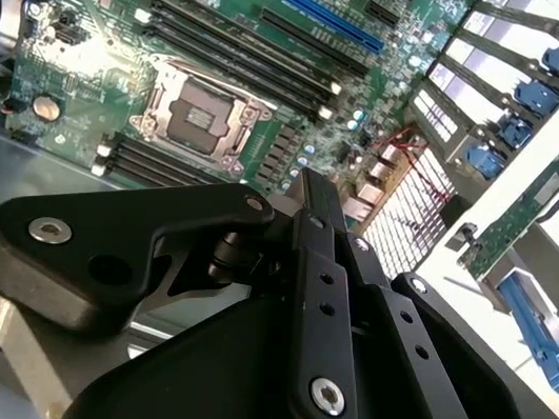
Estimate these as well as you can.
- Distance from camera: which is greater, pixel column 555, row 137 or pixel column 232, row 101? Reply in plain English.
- Pixel column 232, row 101, it's more distant.
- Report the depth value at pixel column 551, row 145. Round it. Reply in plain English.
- It's about 7 inches away.
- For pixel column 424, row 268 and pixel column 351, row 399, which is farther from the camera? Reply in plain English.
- Pixel column 424, row 268, I'd say.
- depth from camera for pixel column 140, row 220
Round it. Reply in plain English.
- 3 inches.
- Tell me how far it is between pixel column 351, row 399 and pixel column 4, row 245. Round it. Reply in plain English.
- My estimate is 2 inches.
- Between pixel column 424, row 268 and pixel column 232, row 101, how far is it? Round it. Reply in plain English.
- Estimated: 8 inches.
